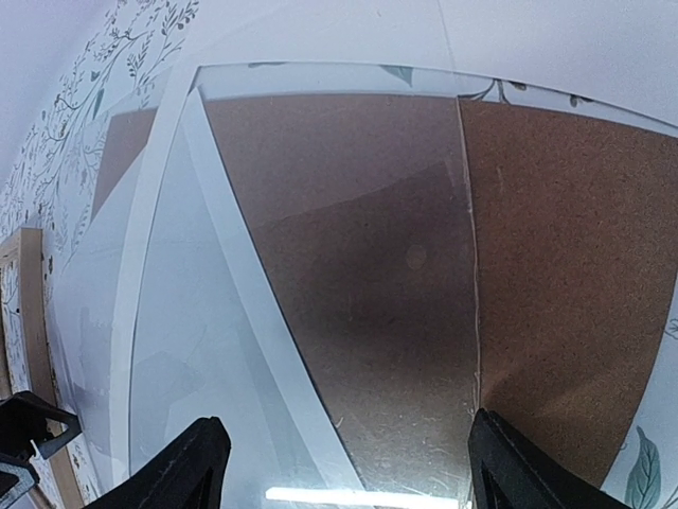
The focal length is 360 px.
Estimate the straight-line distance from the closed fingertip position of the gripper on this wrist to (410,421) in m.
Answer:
0.025

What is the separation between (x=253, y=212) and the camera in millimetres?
138

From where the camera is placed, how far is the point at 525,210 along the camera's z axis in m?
0.093

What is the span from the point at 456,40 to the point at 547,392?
11.4cm

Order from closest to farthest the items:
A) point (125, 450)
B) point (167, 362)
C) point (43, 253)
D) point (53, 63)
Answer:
point (167, 362) → point (125, 450) → point (43, 253) → point (53, 63)

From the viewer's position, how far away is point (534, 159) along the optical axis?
92 millimetres

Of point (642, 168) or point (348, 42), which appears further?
point (348, 42)

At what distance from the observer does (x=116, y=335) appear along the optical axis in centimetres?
19.1

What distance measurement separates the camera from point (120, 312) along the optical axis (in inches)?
7.39

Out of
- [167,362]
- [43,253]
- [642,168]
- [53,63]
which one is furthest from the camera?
[53,63]

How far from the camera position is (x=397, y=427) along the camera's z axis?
0.108 meters

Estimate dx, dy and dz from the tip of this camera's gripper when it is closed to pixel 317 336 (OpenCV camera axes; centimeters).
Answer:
(-1.0, -2.3, 3.0)

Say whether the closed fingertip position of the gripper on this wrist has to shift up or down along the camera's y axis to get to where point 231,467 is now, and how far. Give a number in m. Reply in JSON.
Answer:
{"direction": "down", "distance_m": 0.047}

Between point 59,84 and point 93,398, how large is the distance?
1.149ft

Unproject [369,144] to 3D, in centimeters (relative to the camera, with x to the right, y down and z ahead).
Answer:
(0.9, -3.6, 11.7)

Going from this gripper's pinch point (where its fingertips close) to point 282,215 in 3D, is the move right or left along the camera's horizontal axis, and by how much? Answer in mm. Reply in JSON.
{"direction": "left", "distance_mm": 23}

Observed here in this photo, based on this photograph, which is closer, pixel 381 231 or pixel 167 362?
pixel 381 231

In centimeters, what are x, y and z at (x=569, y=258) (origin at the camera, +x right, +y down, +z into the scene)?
(6.4, 0.2, 8.7)

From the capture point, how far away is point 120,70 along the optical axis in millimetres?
214

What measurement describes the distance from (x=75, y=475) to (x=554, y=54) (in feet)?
1.612

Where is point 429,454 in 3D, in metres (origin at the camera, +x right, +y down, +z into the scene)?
(0.029, 0.066, 0.103)

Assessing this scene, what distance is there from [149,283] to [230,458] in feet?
0.318

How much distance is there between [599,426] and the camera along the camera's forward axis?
0.079 m

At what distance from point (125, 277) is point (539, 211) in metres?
0.206

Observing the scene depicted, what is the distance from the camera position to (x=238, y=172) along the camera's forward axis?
0.144 metres

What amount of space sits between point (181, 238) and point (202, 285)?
0.089 feet

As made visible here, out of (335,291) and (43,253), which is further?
(43,253)
